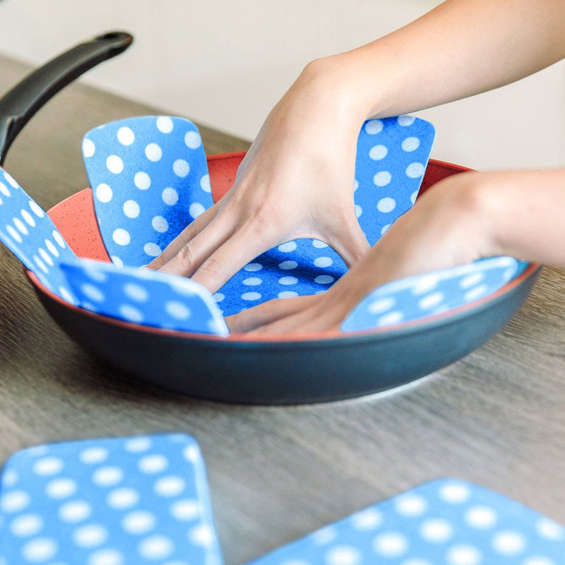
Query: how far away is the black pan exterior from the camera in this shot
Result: 22.4 in
